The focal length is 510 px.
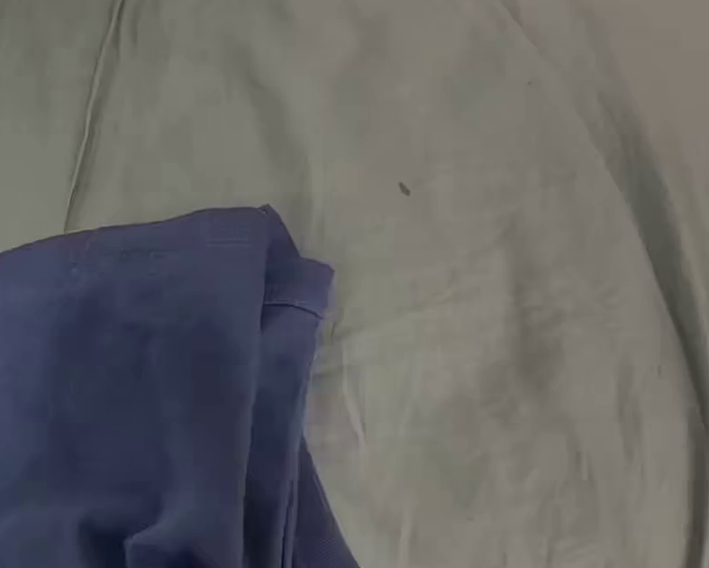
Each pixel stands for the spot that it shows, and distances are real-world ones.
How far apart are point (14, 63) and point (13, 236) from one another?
0.527 ft

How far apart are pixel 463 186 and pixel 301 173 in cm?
6.1

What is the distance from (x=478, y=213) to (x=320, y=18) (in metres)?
0.141

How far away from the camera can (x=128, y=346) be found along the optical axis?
5.74 inches

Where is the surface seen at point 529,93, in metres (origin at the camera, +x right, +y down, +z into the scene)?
(0.082, -0.084, 0.219)

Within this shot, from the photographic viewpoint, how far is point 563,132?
0.680ft

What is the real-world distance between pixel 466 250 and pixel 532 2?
0.178 m

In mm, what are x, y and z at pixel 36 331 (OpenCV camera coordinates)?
(-108, 14, 151)

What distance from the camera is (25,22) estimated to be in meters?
0.295

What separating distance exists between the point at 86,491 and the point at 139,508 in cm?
1.9

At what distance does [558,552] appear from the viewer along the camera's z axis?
131 mm

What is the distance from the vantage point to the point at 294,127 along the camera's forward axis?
211 millimetres

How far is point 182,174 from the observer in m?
0.201

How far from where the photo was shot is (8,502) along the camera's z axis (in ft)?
0.398

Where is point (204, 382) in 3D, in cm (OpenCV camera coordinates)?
(-4.2, 2.8, 13.8)

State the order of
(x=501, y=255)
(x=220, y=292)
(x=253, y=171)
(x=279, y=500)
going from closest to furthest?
1. (x=279, y=500)
2. (x=220, y=292)
3. (x=501, y=255)
4. (x=253, y=171)

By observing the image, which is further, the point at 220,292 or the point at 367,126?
the point at 367,126

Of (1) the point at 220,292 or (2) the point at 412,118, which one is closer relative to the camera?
(1) the point at 220,292

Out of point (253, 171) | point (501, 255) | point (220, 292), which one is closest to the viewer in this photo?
point (220, 292)

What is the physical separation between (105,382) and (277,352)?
0.054 m

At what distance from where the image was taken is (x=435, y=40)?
0.239m

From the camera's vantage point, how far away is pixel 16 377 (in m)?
0.143
